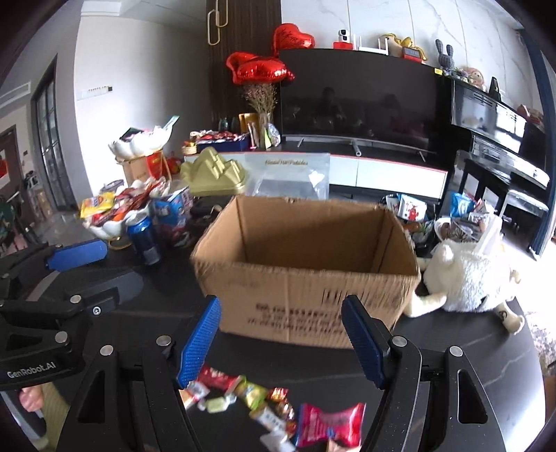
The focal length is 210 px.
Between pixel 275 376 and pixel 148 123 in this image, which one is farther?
pixel 148 123

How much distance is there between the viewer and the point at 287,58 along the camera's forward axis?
114.2 cm

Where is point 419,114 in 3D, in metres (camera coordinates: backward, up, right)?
(-1.165, 0.952, 1.054)

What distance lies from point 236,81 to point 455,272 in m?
1.761

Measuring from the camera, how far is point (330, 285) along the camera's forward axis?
186mm

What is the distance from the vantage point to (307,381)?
23.4 cm

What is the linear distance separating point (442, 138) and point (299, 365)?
5.809ft

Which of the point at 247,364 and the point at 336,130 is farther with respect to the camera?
the point at 336,130

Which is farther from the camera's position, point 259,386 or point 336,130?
point 336,130

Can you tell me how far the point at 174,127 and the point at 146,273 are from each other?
3.014 m

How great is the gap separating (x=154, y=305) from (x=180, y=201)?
0.720 feet

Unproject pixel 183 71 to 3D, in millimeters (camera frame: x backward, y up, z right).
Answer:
(-2284, 2601, -1502)

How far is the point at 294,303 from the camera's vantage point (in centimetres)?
21.0

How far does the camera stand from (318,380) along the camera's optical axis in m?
0.234

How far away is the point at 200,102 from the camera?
295.0 cm

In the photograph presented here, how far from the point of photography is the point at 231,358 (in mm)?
263

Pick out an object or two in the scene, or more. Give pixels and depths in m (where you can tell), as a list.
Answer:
- white plush toy (466, 278)
- gold mountain-shaped box (215, 171): 0.499 m
- red packet (330, 424)

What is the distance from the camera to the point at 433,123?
1167mm
